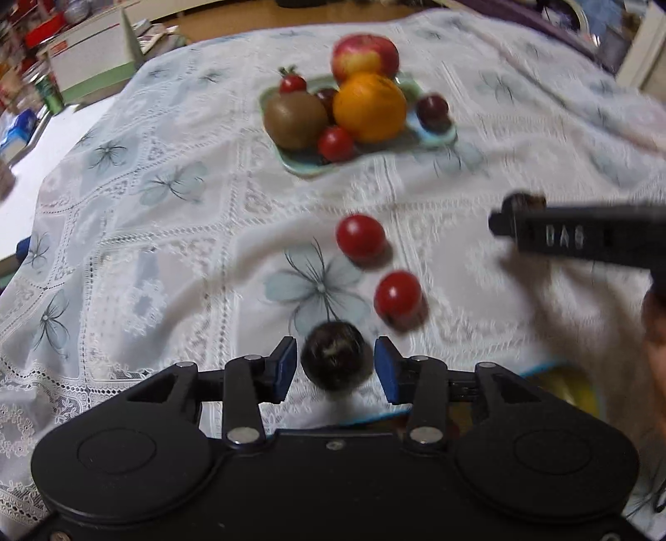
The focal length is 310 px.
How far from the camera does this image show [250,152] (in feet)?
0.900

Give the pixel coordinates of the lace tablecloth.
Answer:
(167, 250)

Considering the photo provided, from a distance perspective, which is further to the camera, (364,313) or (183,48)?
(183,48)

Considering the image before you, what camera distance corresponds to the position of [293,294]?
20.9cm

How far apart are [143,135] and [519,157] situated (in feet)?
1.462

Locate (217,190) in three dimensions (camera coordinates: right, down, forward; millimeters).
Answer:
(-102, -69, 248)

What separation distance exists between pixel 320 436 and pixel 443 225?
216mm

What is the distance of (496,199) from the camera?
0.252 meters

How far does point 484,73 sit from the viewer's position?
0.332 m

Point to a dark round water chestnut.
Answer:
(336,361)

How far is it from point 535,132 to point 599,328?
248 millimetres

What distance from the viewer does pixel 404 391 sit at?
3.90 inches

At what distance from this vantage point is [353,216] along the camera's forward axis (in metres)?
0.219

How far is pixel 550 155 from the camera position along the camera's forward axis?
28.6cm

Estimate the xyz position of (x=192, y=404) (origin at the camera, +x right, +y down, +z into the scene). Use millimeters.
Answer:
(-42, 39, 78)

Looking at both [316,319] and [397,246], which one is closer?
[316,319]

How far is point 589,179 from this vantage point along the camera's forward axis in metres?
0.275

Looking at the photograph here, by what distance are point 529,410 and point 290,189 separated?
0.237 m

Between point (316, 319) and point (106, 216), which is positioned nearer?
point (316, 319)
